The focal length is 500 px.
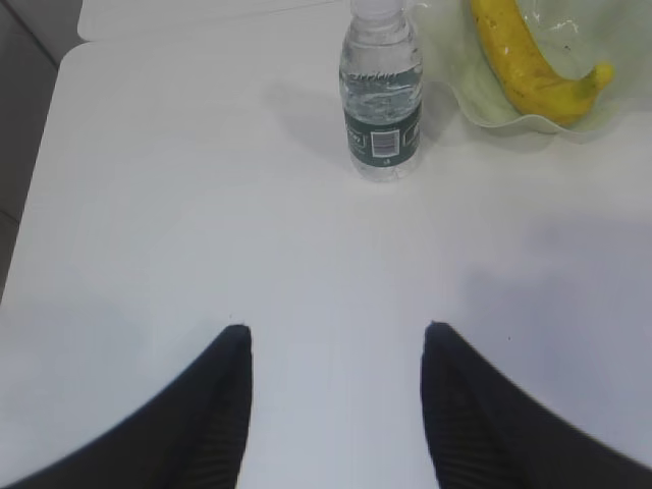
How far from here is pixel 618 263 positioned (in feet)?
1.18

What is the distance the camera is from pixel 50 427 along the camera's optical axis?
362 mm

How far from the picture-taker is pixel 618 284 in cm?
35.3

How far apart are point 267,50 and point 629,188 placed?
1.162 ft

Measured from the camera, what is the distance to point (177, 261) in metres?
0.41

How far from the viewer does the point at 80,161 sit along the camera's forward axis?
1.579ft

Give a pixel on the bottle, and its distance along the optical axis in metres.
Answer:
(383, 92), 0.333 metres

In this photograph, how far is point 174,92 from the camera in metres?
0.51

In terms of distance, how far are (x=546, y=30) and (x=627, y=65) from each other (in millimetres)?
85

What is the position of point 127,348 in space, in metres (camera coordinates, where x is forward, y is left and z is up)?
(0.382, 0.151, -0.092)

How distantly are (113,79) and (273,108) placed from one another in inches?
7.25

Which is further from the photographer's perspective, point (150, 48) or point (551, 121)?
point (150, 48)

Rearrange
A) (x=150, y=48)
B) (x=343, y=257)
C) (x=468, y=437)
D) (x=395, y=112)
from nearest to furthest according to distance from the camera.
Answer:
(x=468, y=437) < (x=395, y=112) < (x=343, y=257) < (x=150, y=48)

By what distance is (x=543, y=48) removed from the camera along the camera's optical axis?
0.47 m

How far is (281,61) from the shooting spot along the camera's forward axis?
0.51 metres

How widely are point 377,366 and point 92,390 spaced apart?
0.21 meters

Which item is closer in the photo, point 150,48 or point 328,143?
point 328,143

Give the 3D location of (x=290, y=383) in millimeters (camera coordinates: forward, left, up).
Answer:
(353, 25, -109)
